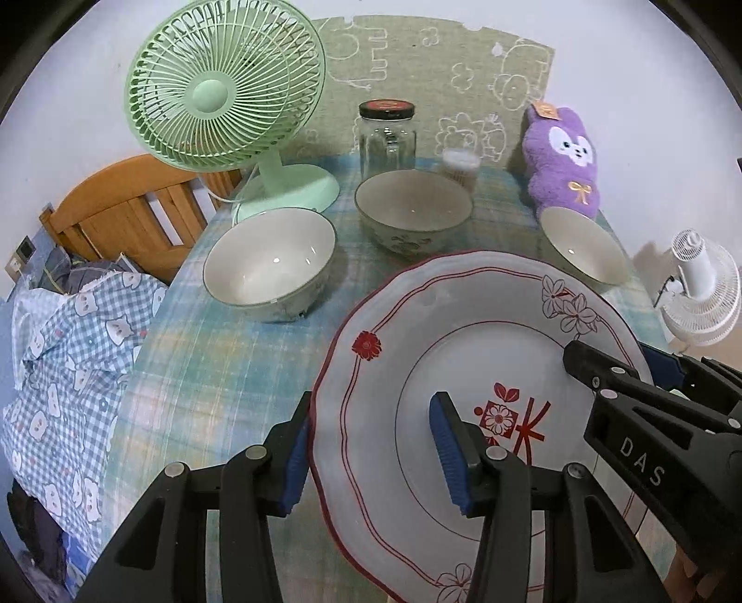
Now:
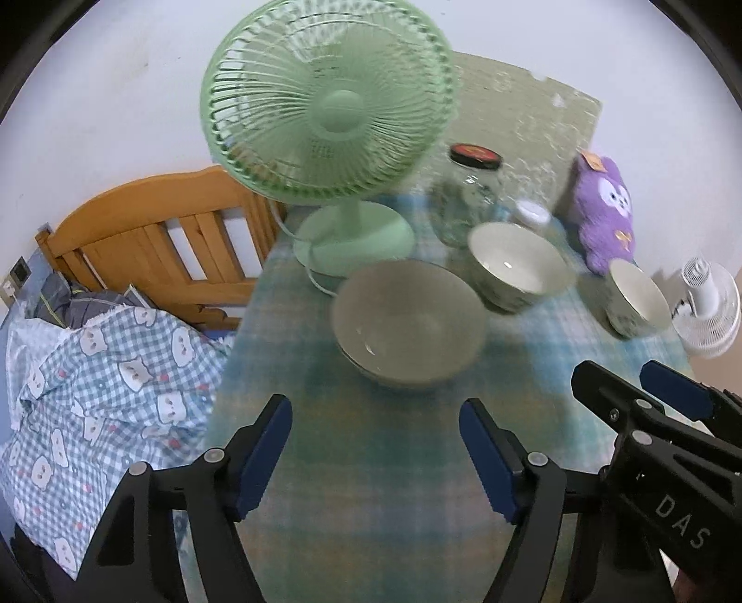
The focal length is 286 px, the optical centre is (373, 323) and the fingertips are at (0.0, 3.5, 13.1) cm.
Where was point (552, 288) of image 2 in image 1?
[445, 227]
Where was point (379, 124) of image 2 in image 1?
[242, 100]
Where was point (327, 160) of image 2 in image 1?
[210, 133]
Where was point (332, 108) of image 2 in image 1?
[200, 94]
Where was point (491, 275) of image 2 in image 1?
[367, 217]
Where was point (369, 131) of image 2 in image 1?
[235, 107]
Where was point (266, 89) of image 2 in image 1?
[161, 88]
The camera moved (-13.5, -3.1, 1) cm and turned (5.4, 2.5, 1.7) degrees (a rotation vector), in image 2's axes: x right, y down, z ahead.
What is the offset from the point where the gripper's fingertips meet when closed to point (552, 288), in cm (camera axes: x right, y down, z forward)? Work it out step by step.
In image 1: (445, 227)
Lens distortion: too large to triangulate
Estimated depth ≈ 27.1 cm
Right of the camera ≈ 19.9 cm
Down from the camera ≈ -3.9 cm
Offset = (right, down, depth) − fingertips = (19.9, -3.9, 27.1) − (0.0, 3.5, 13.1) = (19.9, -7.4, 14.0) cm
Would closing now pinch that exact spot? no
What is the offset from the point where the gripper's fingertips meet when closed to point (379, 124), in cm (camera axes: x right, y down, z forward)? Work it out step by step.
In image 1: (242, 100)
Lens distortion: too large to triangulate
Estimated depth ≈ 17.7 cm
Right of the camera ≈ 0.4 cm
Down from the camera ≈ -15.1 cm
Offset = (right, down, depth) − fingertips = (0.4, -15.1, 17.7) − (0.0, 3.5, 13.1) = (0.4, -18.6, 4.6) cm
Would closing now pinch that exact spot? no
